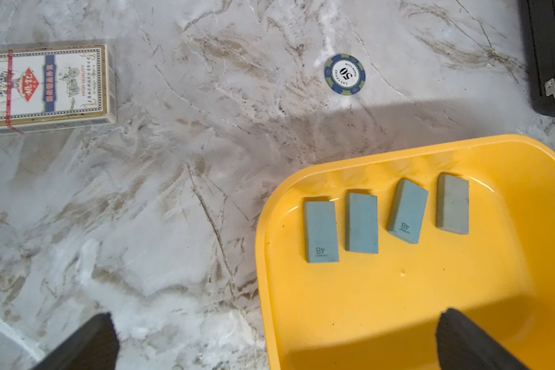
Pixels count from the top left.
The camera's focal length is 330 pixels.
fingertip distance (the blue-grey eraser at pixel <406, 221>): 20.1 cm
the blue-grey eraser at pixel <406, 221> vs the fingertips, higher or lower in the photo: Higher
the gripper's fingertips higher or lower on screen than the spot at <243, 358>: Higher
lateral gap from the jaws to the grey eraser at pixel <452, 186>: Right: 15.1 cm
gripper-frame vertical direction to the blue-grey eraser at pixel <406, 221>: Down
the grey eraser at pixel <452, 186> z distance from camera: 28.2 cm
